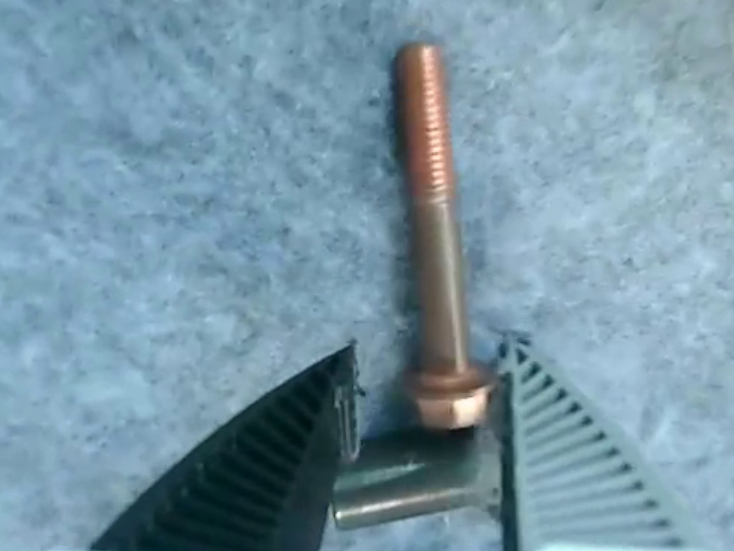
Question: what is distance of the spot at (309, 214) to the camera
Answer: roughly 5.3 inches

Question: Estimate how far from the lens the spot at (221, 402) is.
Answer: roughly 5.5 inches

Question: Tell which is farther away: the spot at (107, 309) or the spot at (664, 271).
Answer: the spot at (664, 271)

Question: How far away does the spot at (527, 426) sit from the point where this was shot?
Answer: roughly 4.1 inches

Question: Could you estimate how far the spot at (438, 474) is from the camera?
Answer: roughly 5.5 inches

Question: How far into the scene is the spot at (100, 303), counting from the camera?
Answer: roughly 5.1 inches

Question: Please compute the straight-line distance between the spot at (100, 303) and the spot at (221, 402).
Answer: roughly 1.2 inches

